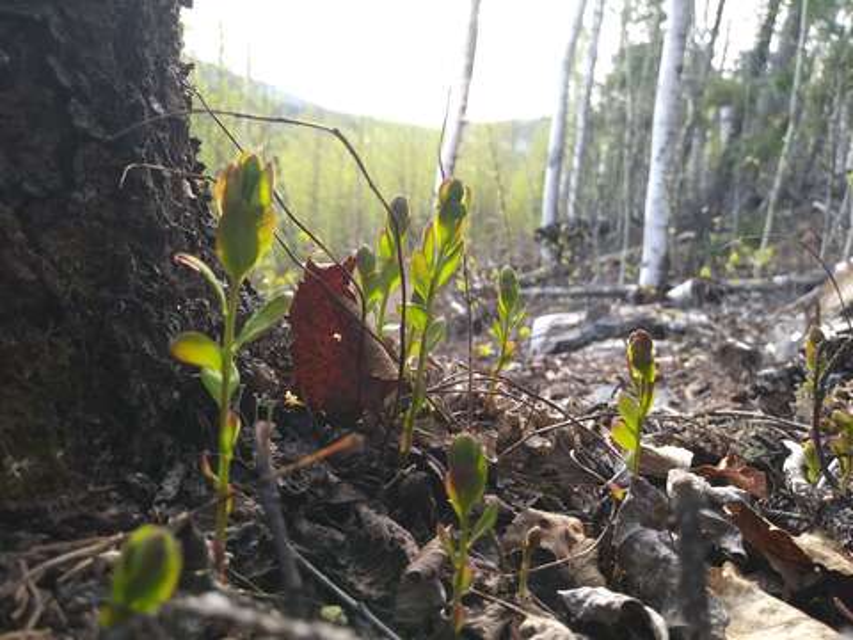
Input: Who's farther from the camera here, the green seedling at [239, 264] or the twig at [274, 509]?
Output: The green seedling
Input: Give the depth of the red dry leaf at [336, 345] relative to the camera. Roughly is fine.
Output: 39 cm
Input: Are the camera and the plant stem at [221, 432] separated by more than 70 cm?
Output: No
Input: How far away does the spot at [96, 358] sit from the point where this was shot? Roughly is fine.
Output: 34 cm
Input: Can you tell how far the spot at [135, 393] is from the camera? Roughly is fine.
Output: 35 cm
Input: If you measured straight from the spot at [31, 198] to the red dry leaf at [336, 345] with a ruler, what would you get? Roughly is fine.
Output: 12 cm
